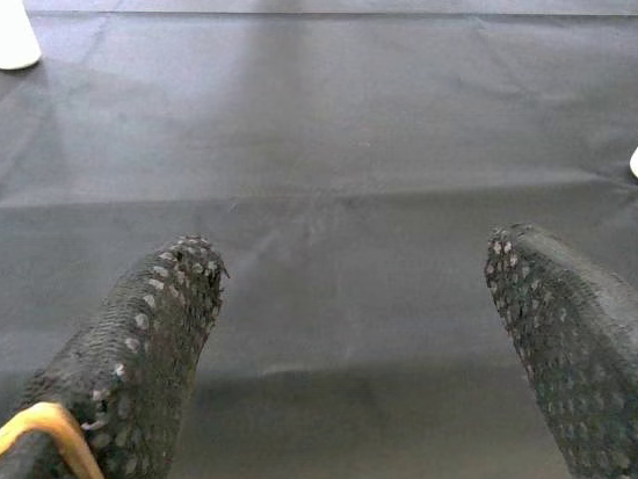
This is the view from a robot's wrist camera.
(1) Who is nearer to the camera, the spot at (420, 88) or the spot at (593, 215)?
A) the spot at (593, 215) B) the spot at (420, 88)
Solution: A
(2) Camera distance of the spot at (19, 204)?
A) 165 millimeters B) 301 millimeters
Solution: B
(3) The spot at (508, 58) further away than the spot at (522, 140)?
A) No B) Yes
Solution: B
